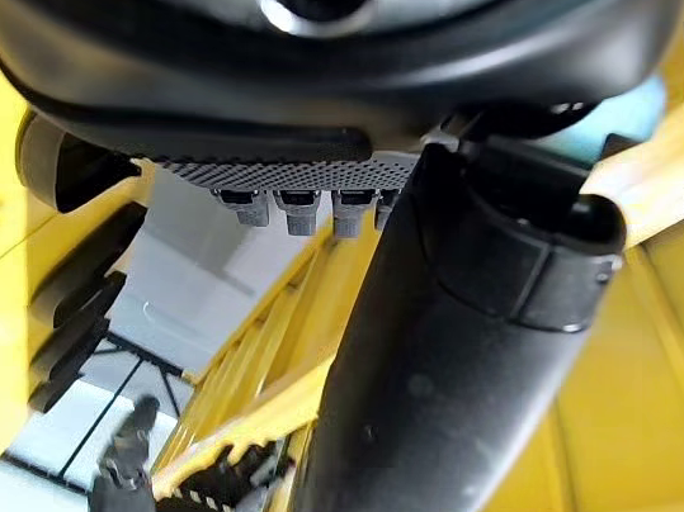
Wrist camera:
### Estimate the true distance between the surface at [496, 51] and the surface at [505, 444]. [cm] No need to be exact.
6 cm.

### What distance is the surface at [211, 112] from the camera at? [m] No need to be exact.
0.06 m.

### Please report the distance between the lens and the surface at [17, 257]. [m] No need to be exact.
0.51 m.

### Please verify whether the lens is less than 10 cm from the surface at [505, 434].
Yes.

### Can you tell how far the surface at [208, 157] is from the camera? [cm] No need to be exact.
7 cm.

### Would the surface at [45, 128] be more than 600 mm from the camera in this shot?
No.

